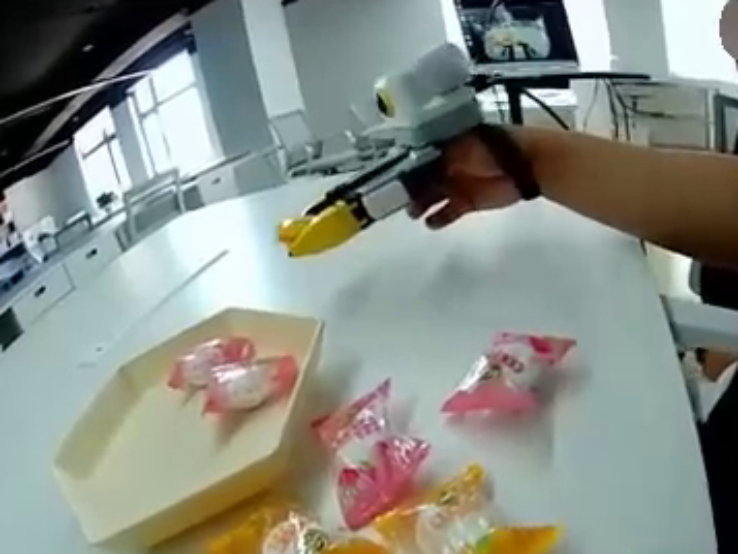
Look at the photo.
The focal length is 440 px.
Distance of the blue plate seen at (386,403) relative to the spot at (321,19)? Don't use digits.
Not visible.
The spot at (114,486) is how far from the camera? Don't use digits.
Twenty-three centimetres.
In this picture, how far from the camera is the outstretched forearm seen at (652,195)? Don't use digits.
Twenty-seven centimetres.
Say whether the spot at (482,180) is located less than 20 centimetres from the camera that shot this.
No.
